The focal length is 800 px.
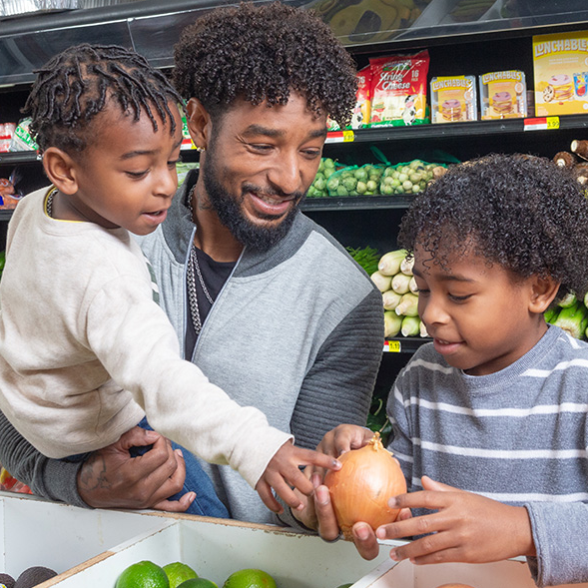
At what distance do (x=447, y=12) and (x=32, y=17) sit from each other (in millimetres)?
1836

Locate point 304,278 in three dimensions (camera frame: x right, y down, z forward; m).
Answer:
(0.02, -0.03, 1.67)

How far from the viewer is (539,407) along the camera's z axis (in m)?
1.29

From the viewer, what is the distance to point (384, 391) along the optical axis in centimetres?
358

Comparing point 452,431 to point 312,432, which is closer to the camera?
point 452,431

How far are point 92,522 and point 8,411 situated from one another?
9.3 inches

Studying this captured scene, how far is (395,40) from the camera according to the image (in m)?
2.75

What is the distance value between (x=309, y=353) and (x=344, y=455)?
0.59 meters

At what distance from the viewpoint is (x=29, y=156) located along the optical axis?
12.2 feet

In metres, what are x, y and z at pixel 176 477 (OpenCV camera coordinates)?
(-0.20, 0.32, 1.38)

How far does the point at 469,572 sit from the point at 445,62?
278 centimetres

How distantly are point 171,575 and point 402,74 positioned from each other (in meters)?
2.43

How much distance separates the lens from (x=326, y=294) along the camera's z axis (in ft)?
5.47

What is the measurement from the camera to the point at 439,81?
3.07 metres

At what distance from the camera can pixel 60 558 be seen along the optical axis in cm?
138

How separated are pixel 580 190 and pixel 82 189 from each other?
2.80 ft

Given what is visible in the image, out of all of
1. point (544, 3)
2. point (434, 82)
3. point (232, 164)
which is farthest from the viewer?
point (434, 82)

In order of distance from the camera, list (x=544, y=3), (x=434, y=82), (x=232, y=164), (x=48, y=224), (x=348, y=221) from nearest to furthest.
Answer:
(x=48, y=224)
(x=232, y=164)
(x=544, y=3)
(x=434, y=82)
(x=348, y=221)

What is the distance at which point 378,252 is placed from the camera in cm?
371

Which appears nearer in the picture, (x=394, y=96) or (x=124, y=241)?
(x=124, y=241)

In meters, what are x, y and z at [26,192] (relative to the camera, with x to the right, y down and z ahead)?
(-1.42, -0.54, 4.27)

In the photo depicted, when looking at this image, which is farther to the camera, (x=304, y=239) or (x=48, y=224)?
(x=304, y=239)

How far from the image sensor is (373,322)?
170 cm
